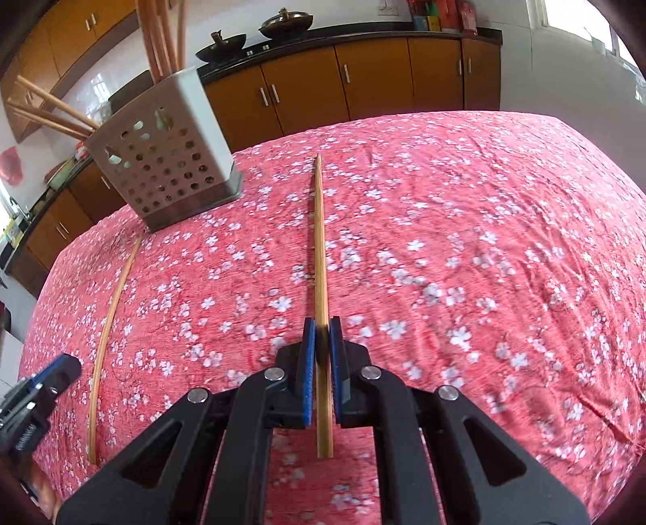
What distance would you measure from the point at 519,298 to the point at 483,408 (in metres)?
0.07

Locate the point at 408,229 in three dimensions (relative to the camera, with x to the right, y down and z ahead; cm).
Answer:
(5.9, -2.3, 16.3)

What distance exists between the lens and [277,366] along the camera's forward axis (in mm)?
87

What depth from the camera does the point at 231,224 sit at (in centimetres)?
21.1

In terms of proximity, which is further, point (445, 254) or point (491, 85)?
point (491, 85)

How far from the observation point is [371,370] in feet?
0.26

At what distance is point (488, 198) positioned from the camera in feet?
0.56

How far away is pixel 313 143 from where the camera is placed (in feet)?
0.93

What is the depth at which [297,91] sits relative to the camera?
1.05 meters

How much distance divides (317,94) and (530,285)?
131.5 centimetres

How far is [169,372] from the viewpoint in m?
0.13

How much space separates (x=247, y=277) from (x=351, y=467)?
0.13m

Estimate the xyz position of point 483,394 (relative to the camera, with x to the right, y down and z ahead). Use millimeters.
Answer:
(77, 63, 88)

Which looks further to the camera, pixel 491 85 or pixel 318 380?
pixel 491 85

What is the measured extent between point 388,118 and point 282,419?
0.36m

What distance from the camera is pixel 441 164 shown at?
209mm

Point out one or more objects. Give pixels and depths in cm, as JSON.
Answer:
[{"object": "pink floral cloth", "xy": [464, 225], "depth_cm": 15.5}]

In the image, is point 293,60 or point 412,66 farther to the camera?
point 412,66
